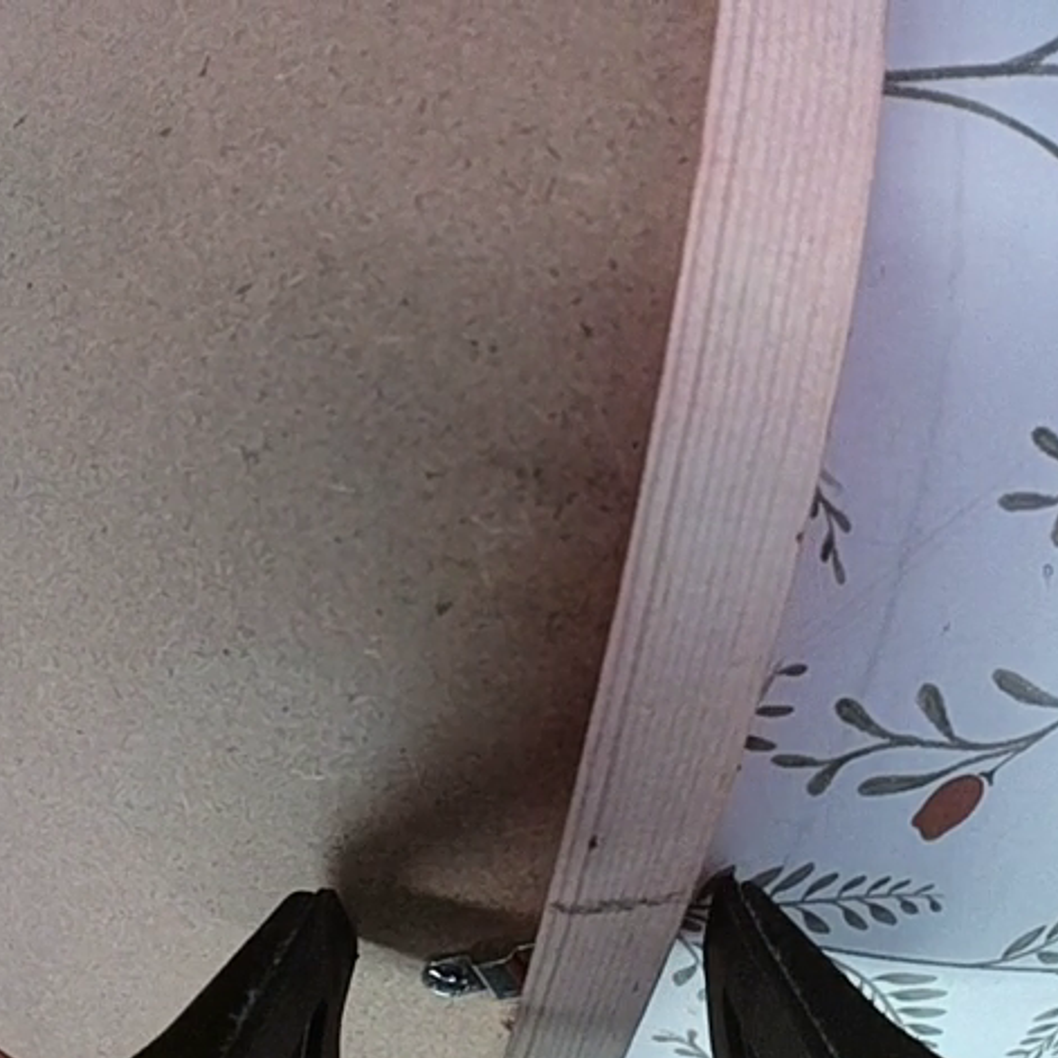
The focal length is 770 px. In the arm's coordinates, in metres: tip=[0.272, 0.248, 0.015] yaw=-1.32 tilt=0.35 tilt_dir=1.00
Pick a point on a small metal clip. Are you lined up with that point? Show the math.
Small metal clip: at (450, 976)
Spot straight below the gripper: (530, 905)
Error right in the image: about -0.012 m
Error up in the image: about -0.015 m
Image right, in the arm's axes = (cos(yaw), sin(yaw)) = (cos(-1.32), sin(-1.32)) = (0.248, -0.969)
Image up, in the arm's axes = (-sin(yaw), cos(yaw)) = (0.969, 0.248)
Move = error right * image right + error up * image up = -0.012 * (0.248, -0.969) + (-0.015) * (0.969, 0.248) = (-0.018, 0.008) m
New position = tip + move = (0.272, 0.248) + (-0.018, 0.008) = (0.254, 0.256) m
Distance to move = sqrt((-0.018)^2 + 0.008^2) = 0.01970 m
Lined up (within 0.02 m)? 0.01970 < 0.02, so yes
